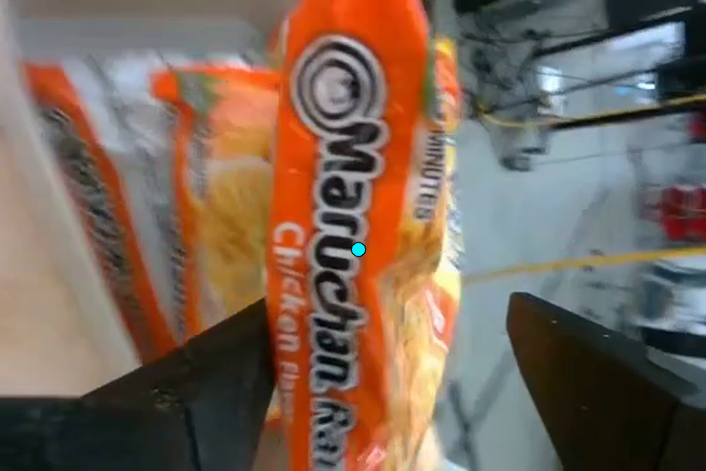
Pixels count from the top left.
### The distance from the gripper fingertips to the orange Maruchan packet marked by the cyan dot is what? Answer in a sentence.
The gap between the jaw tips and the orange Maruchan packet marked by the cyan dot is about 3.4 centimetres.

